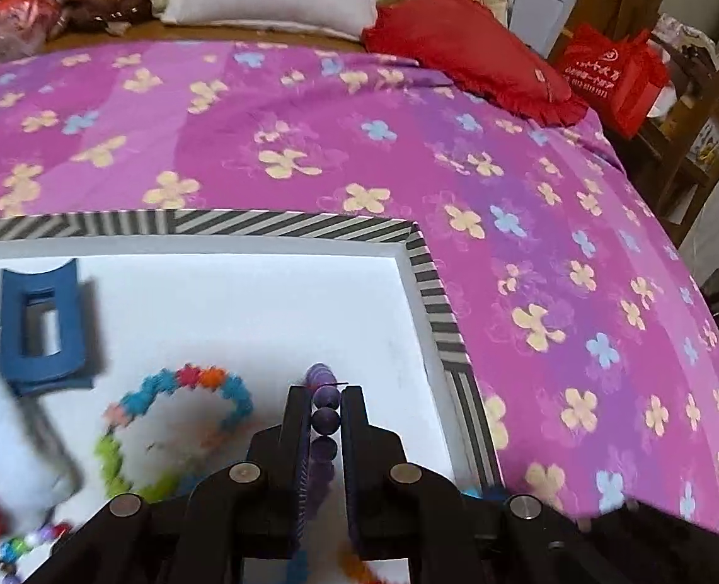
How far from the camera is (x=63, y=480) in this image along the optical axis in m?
0.113

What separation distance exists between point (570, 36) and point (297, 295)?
1.290 meters

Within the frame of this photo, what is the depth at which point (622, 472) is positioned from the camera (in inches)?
8.70

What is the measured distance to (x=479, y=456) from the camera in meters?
0.174

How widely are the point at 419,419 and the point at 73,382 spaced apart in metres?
0.186

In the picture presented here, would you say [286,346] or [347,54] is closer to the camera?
[286,346]

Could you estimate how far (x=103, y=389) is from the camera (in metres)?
0.159

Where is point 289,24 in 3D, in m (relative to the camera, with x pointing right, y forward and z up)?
(-0.116, 0.573, 0.485)

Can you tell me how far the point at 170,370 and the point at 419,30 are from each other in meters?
0.653

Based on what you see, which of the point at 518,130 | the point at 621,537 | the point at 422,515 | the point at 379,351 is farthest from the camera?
the point at 518,130

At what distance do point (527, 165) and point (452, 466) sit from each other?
0.377m

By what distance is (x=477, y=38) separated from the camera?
54.5 centimetres

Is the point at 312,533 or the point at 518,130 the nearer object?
the point at 312,533

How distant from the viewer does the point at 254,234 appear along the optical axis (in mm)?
219

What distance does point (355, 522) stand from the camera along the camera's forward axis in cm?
6.9

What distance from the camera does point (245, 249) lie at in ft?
0.741

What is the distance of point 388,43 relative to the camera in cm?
57.3

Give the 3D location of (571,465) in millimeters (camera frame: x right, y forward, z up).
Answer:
(145, 214, -115)

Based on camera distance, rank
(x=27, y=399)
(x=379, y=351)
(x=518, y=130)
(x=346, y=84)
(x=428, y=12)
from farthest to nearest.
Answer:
(x=428, y=12), (x=518, y=130), (x=346, y=84), (x=379, y=351), (x=27, y=399)

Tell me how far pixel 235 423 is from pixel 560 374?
0.734 ft

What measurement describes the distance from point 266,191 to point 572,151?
19.79 inches

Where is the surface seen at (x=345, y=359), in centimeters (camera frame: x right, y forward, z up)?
(-0.8, 21.1, -3.7)

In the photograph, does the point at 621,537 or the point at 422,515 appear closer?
the point at 422,515
